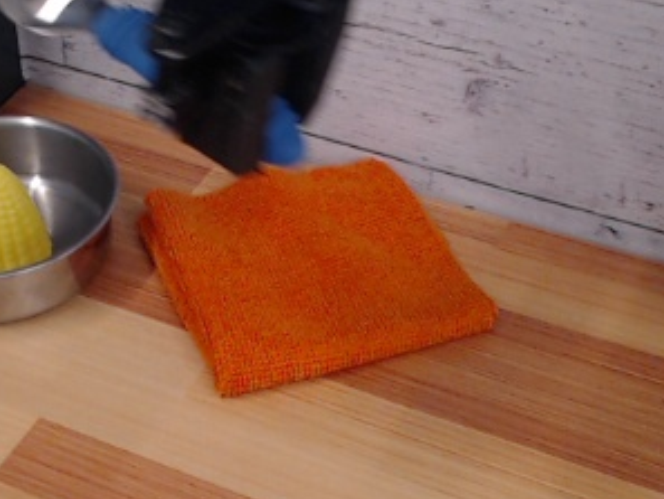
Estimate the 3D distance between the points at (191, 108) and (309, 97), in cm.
6.4
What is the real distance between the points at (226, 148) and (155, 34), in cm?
6.6
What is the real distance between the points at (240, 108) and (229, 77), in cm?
1.0
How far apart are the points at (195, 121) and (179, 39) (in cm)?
6.2
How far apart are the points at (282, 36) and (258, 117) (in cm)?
3.7
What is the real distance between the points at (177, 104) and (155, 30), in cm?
2.1
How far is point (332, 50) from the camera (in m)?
0.397
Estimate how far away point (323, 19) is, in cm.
38.4
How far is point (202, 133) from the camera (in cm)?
39.6
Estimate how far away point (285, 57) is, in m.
0.403
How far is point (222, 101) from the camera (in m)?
0.368
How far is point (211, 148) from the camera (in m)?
0.398
